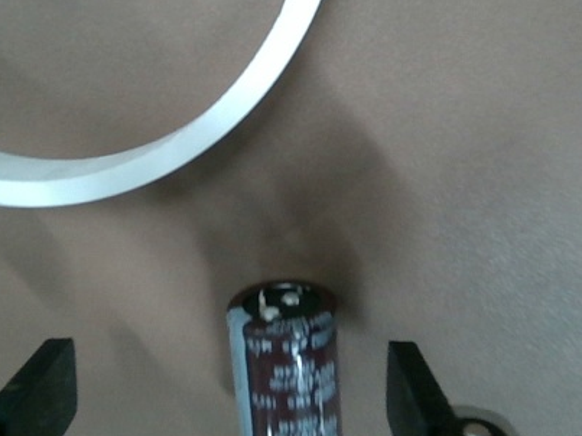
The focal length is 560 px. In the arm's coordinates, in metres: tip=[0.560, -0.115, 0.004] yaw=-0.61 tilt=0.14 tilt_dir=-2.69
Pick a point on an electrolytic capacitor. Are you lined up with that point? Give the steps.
Electrolytic capacitor: pixel (286, 380)
Spot straight below the gripper: (230, 373)
Offset right in the image ≈ 0.017 m
Offset up in the image ≈ 0.007 m
Image right, in the arm's axes = (cos(yaw), sin(yaw)) = (cos(-0.61), sin(-0.61)) = (0.820, -0.573)
Image up, in the arm's axes = (-sin(yaw), cos(yaw)) = (0.573, 0.820)
Move = offset right × image right + offset up × image up = 0.017 × (0.820, -0.573) + 0.007 × (0.573, 0.820) = (0.018, -0.004) m
Target = tip + move = (0.560, -0.115) + (0.018, -0.004) = (0.578, -0.119) m
Length of the move = √(0.018² + (-0.004)²) = 0.018 m
Lined up (within 0.02 m)? 0.018 < 0.02, so yes
